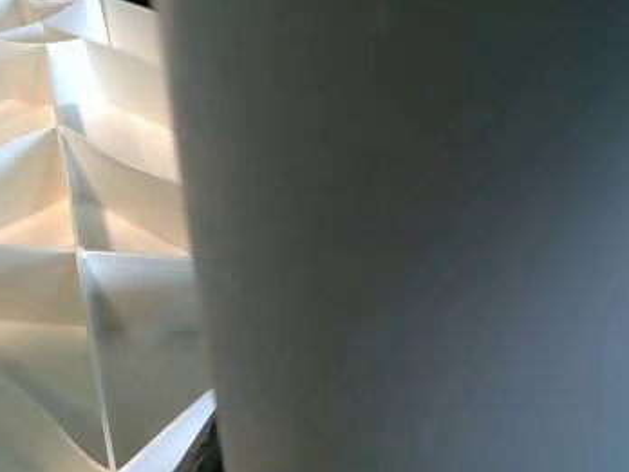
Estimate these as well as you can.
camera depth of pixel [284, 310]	5.1 cm.
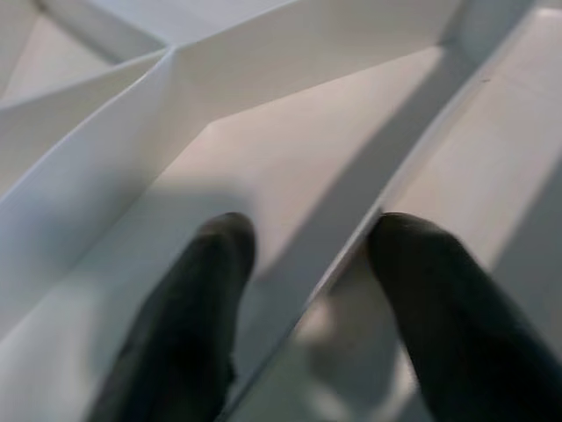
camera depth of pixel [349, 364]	9.3 cm.
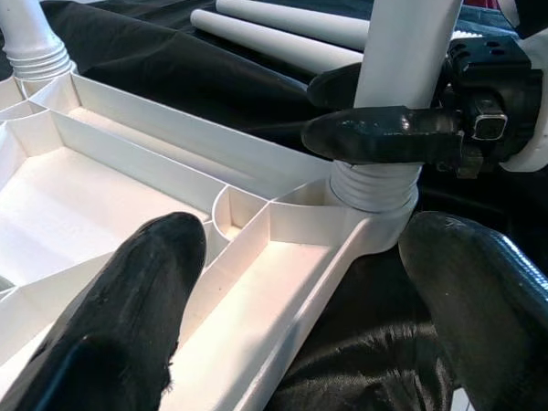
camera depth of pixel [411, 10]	14.6 cm.
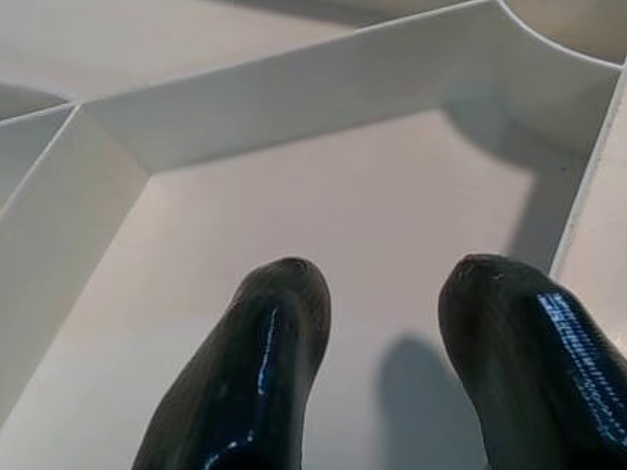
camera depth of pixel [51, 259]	16.7 cm.
